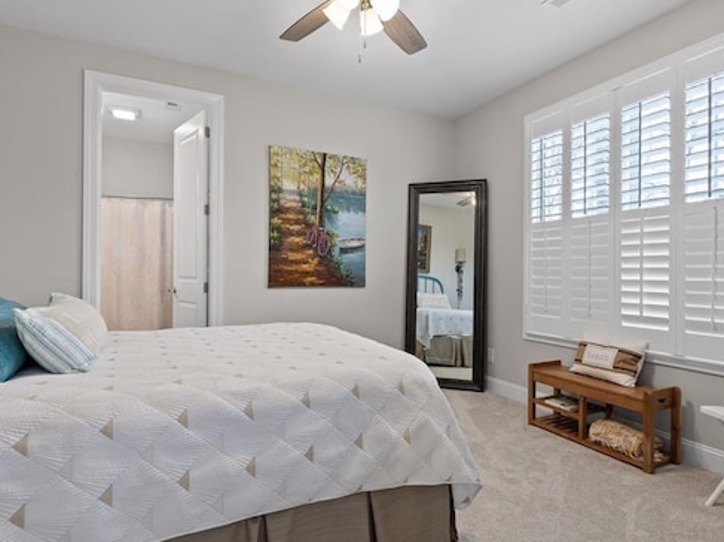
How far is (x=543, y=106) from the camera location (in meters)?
3.74

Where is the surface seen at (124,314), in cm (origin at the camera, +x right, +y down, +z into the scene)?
(-274, 49, 547)

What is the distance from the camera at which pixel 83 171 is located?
3.33m

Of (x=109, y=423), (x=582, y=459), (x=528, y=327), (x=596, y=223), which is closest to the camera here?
(x=109, y=423)

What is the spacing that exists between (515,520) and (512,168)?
2978mm

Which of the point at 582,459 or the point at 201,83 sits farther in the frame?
the point at 201,83

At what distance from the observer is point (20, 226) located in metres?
3.18

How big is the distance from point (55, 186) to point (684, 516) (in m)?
4.16

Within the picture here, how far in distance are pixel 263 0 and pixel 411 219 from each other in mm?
2414

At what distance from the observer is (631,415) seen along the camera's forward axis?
3.05 metres

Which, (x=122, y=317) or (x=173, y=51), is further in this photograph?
(x=122, y=317)

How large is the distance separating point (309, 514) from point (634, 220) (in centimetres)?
269

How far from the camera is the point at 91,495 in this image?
1213 millimetres

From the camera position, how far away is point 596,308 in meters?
3.25

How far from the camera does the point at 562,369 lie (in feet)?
11.0

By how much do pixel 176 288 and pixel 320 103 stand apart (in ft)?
6.99

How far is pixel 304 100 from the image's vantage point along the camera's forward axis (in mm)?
4114

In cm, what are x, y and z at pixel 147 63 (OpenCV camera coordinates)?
(-160, -157, 351)

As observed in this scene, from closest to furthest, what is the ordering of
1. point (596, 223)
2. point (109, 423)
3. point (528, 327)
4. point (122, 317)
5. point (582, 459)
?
point (109, 423) < point (582, 459) < point (596, 223) < point (528, 327) < point (122, 317)

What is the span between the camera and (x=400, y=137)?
461cm

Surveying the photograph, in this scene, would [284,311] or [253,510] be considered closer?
[253,510]

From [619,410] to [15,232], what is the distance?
4273mm

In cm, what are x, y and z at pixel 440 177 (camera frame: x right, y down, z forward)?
(85, -100, 486)
